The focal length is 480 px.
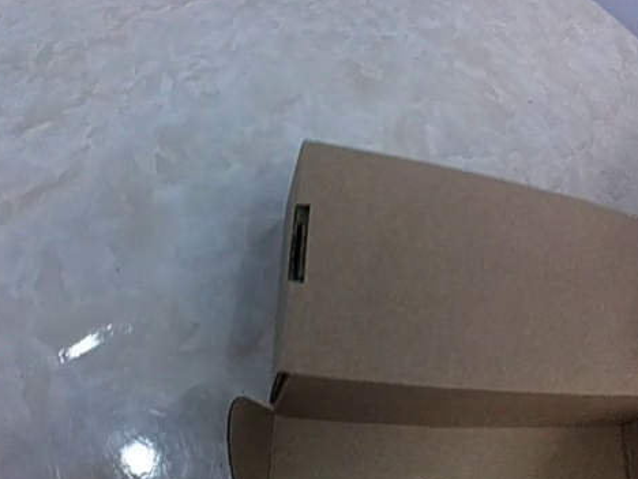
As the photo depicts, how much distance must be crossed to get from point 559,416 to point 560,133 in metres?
0.209

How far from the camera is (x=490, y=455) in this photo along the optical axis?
0.185 metres

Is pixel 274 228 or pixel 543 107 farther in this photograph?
pixel 543 107

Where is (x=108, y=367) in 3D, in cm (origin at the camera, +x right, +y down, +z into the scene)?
(-8.6, 5.1, 17.8)

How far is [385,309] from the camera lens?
15.4cm

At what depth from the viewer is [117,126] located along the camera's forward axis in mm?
243

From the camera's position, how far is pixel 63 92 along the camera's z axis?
25.0cm

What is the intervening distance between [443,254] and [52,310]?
0.163 metres

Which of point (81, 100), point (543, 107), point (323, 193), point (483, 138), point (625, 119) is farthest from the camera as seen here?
point (625, 119)

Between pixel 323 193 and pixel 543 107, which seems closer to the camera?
pixel 323 193

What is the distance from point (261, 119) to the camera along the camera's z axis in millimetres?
260

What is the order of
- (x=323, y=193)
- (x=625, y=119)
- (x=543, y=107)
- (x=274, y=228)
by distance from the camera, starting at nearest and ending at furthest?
(x=323, y=193) → (x=274, y=228) → (x=543, y=107) → (x=625, y=119)

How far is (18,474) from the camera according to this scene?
148 mm

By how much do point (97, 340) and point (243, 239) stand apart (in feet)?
0.261

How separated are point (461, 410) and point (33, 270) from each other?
19.2 centimetres

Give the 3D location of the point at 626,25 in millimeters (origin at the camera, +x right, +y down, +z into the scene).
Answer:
(398, -284, 497)

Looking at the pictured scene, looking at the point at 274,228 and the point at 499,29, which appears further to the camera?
the point at 499,29

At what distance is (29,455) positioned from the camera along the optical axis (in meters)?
0.153

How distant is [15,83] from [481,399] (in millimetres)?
304

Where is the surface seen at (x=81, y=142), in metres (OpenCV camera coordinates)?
(-0.126, -0.053, 0.233)

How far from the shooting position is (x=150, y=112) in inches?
9.87

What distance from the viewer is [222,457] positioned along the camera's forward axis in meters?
0.169

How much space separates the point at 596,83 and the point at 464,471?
1.131ft
